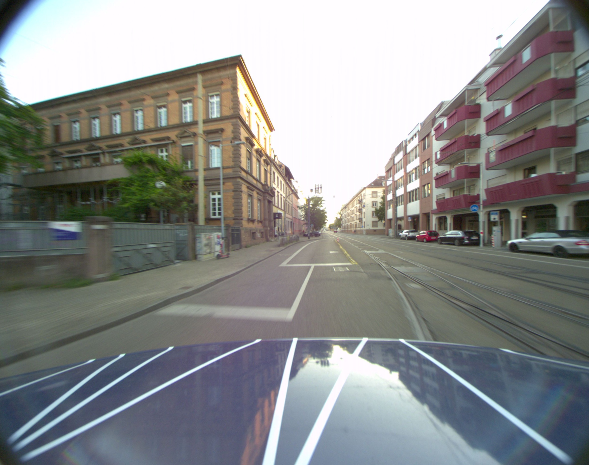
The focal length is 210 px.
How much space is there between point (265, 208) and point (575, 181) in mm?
23294

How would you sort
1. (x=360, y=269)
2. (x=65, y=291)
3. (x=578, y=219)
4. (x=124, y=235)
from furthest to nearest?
(x=578, y=219) > (x=360, y=269) > (x=124, y=235) > (x=65, y=291)

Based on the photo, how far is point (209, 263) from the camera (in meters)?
10.8

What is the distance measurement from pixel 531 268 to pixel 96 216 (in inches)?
1047

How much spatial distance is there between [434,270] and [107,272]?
1159 centimetres

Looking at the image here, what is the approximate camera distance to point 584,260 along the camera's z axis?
9952mm

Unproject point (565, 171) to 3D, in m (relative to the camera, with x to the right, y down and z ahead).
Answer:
(15.75, -3.71, 12.06)

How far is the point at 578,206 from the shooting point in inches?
601

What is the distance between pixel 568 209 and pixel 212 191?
24236mm

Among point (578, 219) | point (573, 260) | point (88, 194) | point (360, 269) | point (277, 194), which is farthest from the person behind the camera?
point (277, 194)

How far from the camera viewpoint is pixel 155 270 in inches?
323

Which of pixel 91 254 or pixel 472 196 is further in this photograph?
pixel 472 196

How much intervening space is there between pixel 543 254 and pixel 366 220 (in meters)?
55.8

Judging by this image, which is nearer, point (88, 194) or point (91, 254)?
point (91, 254)

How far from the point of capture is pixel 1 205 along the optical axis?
19.6 m

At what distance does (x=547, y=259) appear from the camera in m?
10.4

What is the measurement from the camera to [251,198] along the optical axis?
67.3ft

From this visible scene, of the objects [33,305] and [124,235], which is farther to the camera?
[124,235]

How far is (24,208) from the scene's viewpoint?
23908mm

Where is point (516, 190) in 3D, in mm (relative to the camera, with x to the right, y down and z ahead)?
(15277, -3091, 14325)

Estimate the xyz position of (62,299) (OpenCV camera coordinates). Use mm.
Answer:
(-5838, 1618, 5185)

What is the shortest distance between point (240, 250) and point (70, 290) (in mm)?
11126

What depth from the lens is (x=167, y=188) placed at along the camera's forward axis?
40.1 feet
